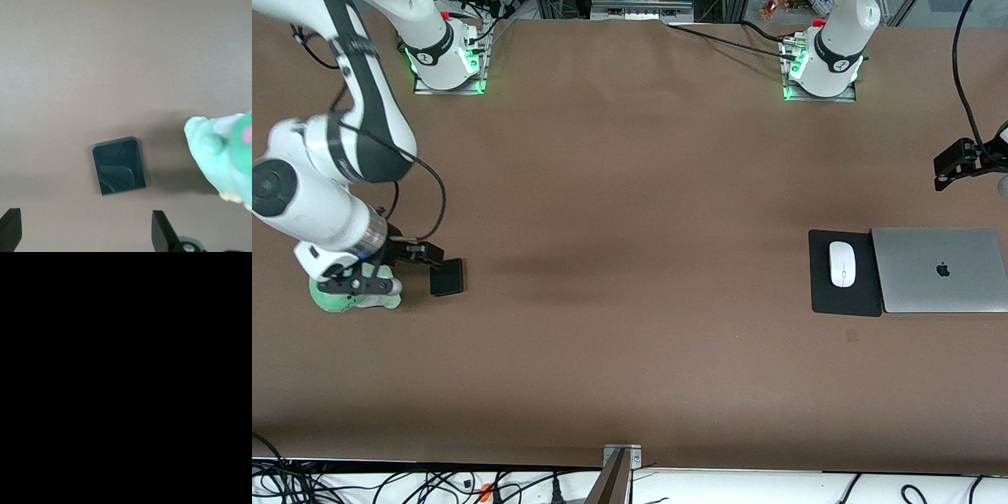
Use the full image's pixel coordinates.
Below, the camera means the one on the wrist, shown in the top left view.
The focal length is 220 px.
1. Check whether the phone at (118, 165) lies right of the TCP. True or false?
True.
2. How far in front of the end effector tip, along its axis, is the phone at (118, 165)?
0.189 m.
